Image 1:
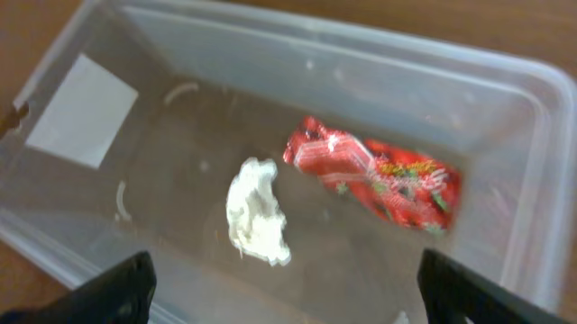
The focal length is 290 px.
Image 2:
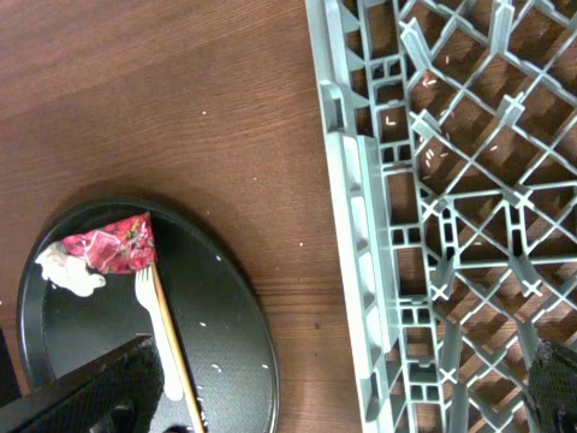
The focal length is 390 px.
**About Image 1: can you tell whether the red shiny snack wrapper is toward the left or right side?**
Right.

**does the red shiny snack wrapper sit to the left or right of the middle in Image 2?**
Left.

